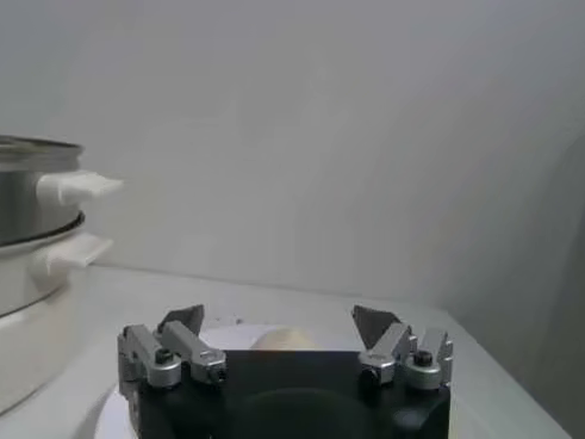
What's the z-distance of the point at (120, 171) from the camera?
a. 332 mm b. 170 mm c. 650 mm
c
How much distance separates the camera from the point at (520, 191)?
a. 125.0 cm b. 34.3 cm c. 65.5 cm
c
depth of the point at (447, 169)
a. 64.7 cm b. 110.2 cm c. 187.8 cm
a
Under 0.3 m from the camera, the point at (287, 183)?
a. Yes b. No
b
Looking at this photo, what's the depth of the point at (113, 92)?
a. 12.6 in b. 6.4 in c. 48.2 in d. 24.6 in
d
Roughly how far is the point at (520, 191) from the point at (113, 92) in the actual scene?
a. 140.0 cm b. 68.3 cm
b
